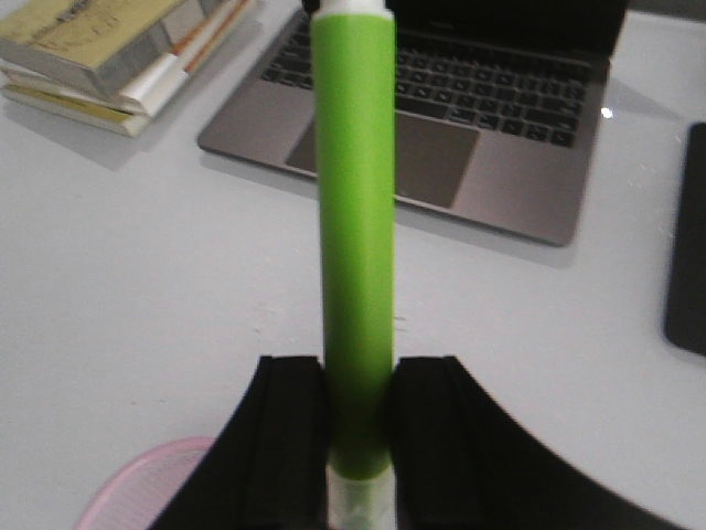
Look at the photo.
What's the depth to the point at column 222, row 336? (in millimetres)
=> About 357 mm.
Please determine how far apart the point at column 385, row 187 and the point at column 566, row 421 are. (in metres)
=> About 0.262 m.
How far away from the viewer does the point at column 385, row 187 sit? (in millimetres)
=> About 99 mm.
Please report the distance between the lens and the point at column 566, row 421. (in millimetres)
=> About 309 mm.
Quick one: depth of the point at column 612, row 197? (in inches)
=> About 15.9 in.
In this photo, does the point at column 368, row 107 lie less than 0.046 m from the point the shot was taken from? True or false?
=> False.
